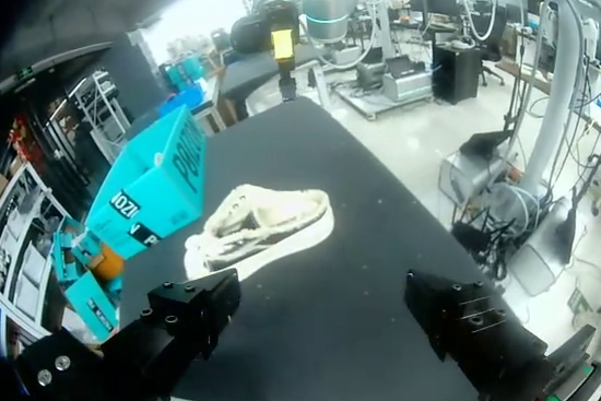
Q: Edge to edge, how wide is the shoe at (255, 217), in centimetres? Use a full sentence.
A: The shoe at (255, 217) measures 12.4cm across.
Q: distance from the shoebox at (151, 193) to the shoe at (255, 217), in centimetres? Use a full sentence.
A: The straight-line distance between the shoebox at (151, 193) and the shoe at (255, 217) is 24.0cm.
